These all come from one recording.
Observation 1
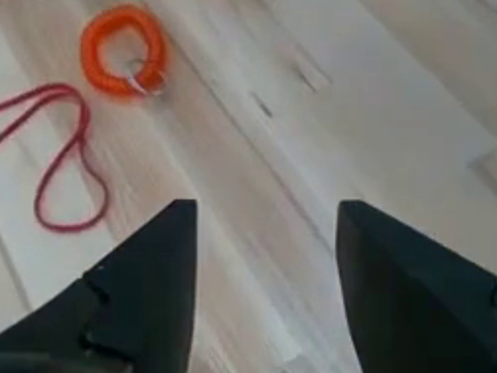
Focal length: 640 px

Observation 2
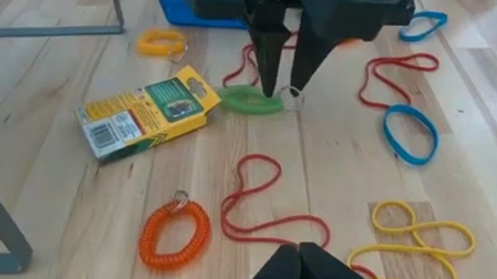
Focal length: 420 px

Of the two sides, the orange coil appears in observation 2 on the left.
